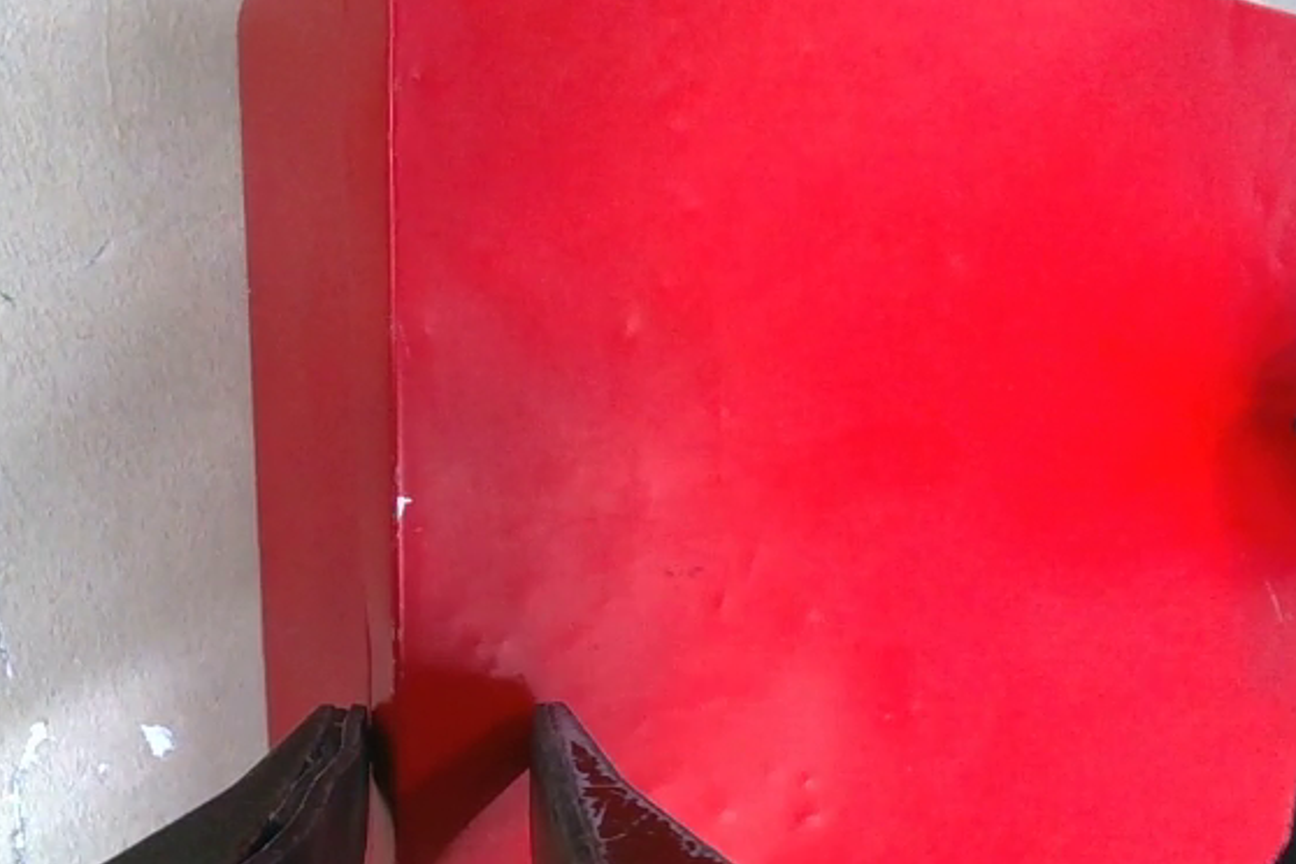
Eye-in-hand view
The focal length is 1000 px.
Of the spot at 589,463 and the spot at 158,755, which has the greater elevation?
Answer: spot at 589,463
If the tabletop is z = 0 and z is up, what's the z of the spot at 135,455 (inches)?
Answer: 0.0
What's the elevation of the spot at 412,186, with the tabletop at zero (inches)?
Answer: 2.6
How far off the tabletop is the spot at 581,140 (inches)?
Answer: 2.7
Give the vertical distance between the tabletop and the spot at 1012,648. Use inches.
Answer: 3.0
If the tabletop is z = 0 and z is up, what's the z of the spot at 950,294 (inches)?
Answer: 2.8
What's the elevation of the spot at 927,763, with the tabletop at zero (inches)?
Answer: 2.9
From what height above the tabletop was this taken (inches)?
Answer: 7.3
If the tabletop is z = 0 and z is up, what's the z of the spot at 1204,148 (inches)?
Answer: 2.9
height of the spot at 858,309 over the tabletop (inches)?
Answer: 2.8
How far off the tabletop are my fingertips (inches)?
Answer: 2.4
